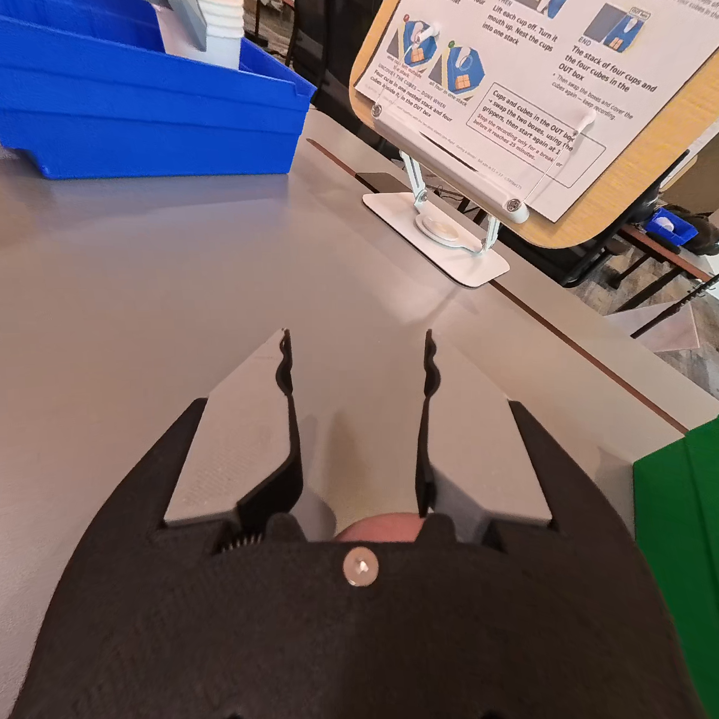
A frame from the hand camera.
From this vantage point, how far off is the green box at (680,545) (cm)? Round it.
20 cm
From this vantage point, how far off is the grey table at (194,291) (cm)? Round it.
24 cm
From this vantage point, how far off is the white stand at (439,229) (cm)? Round it.
46 cm
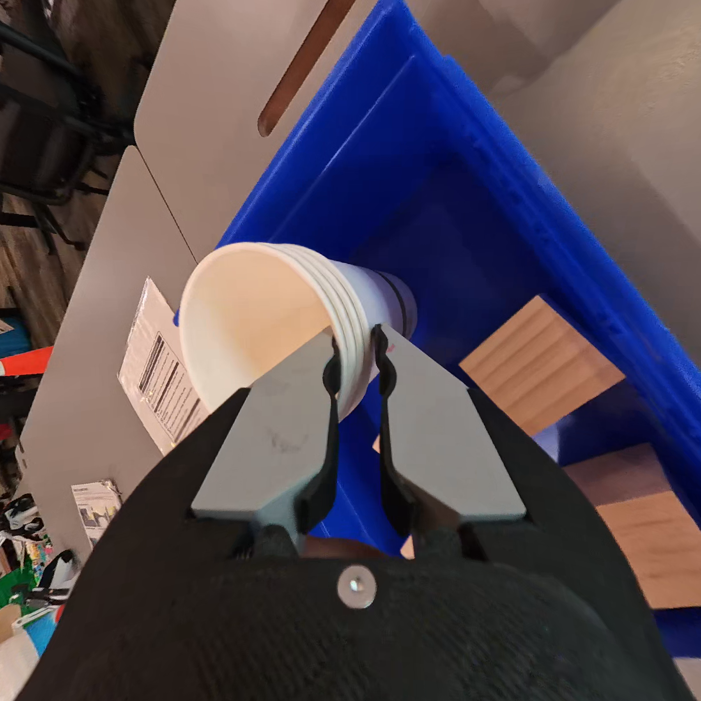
From this vantage point, how far off is the surface at (252,658) (cm)? Round it.
4 cm
From this vantage point, how far off is the surface at (226,448) (cm)? Round it.
8 cm
From this vantage point, how far off is the surface at (42,435) (cm)? Round it.
87 cm
